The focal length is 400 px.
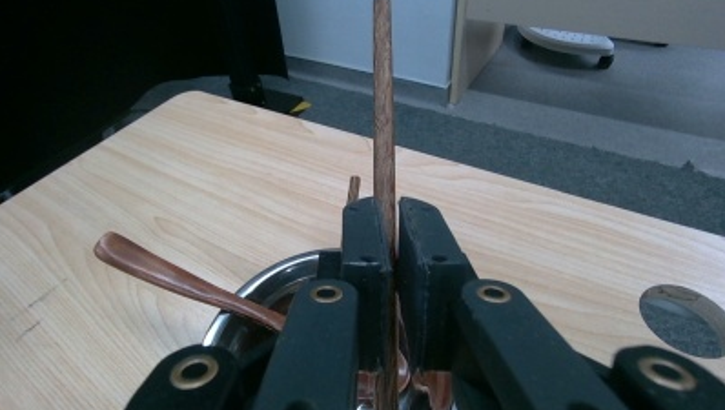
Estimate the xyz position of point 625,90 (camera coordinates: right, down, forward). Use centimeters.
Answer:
(98.1, -42.8, 148.6)

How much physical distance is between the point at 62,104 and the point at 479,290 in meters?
1.280

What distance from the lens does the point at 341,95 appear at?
1624 mm

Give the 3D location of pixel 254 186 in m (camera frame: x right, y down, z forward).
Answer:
(-0.101, -0.017, 0.366)

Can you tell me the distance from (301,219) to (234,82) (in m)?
1.315

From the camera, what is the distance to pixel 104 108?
1.121 metres

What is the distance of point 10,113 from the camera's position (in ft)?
3.019

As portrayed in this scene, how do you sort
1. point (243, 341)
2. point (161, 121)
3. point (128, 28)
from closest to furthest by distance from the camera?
1. point (243, 341)
2. point (161, 121)
3. point (128, 28)

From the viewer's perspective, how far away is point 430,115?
4.826 ft

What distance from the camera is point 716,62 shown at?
5.155 ft

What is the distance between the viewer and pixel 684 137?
4.186 ft

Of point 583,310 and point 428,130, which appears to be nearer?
point 583,310

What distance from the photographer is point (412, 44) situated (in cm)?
144.1

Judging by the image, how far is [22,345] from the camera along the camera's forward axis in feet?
0.875

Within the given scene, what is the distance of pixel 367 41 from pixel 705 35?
1020 millimetres

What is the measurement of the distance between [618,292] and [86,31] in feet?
4.222

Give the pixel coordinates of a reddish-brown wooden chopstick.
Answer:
(383,124)

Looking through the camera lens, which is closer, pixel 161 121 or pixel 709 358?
pixel 709 358
